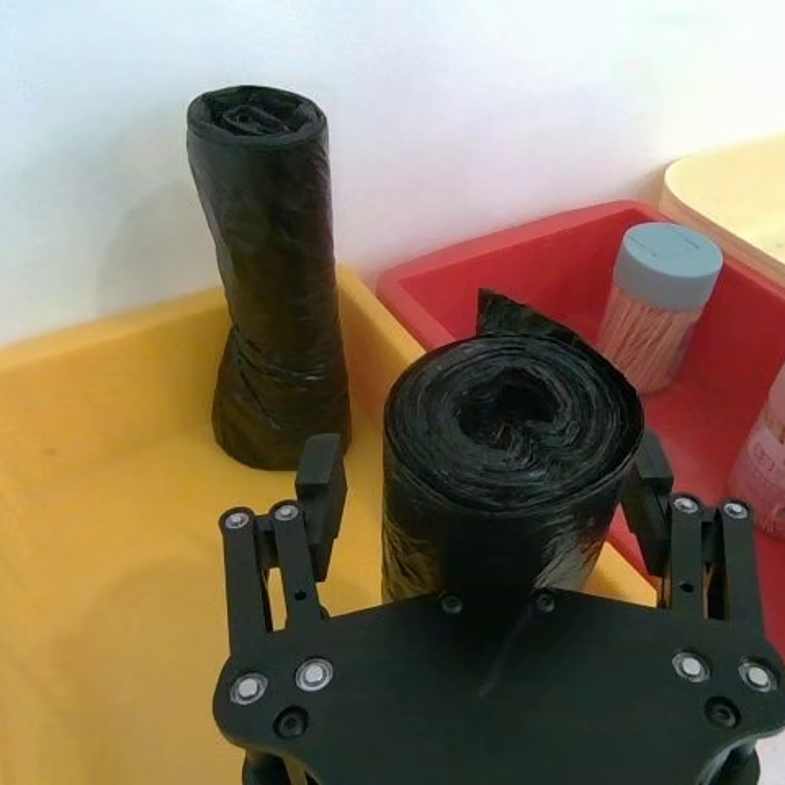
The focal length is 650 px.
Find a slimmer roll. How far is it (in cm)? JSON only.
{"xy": [267, 278], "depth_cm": 23.6}
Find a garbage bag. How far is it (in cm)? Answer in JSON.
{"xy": [514, 409], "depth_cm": 13.8}
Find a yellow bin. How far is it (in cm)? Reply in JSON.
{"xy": [36, 540], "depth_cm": 26.2}
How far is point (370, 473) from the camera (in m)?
0.304
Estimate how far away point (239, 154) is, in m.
0.208
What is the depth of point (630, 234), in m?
0.331
